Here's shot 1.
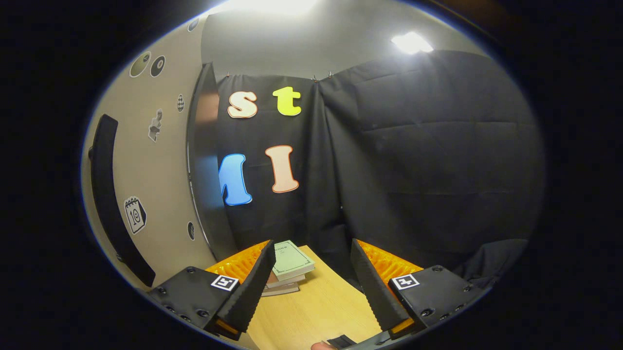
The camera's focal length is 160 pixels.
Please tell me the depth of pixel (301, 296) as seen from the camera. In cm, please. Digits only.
9.1
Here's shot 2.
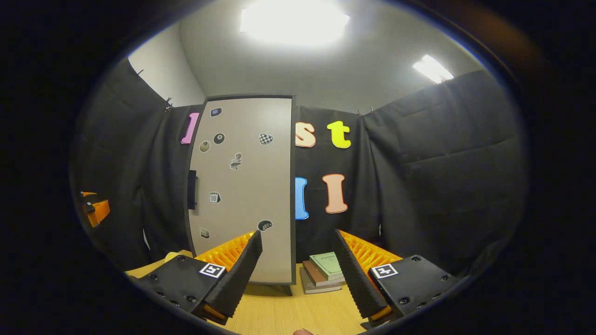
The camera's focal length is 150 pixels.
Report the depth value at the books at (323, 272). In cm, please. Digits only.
51.0
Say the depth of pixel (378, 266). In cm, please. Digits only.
6.3
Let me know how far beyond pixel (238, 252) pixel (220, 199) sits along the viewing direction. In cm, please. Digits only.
32.1
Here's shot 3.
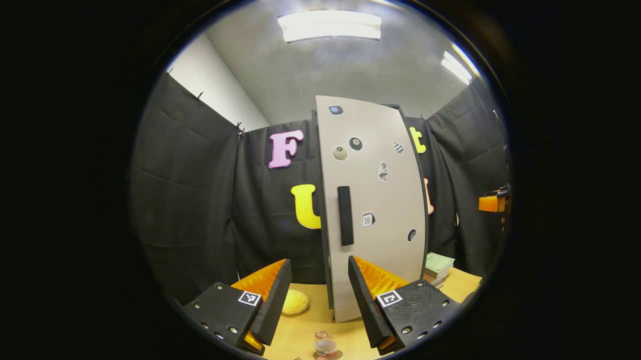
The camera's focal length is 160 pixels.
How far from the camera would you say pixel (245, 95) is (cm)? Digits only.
219.8
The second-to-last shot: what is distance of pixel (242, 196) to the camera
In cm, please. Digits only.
42.9
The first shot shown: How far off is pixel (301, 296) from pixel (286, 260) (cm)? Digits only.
4.0
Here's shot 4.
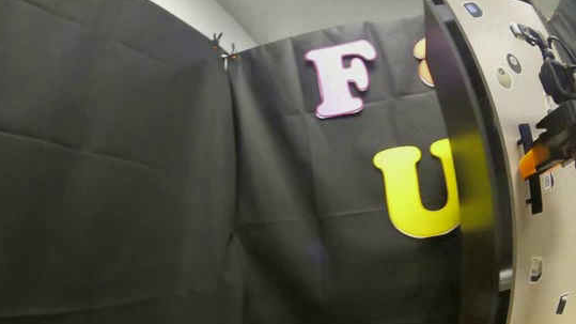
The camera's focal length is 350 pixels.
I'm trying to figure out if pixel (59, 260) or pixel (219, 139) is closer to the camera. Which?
pixel (59, 260)
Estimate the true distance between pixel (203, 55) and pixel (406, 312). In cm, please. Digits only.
143.9
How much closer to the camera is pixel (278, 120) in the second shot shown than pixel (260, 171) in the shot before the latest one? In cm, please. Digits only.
69.4
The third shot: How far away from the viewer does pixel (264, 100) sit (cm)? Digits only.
251.2
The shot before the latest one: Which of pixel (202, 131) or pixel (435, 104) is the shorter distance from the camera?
pixel (202, 131)
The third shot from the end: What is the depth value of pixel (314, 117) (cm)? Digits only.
109.9
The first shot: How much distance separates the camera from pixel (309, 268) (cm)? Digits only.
10.5
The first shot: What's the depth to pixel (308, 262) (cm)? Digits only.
10.8
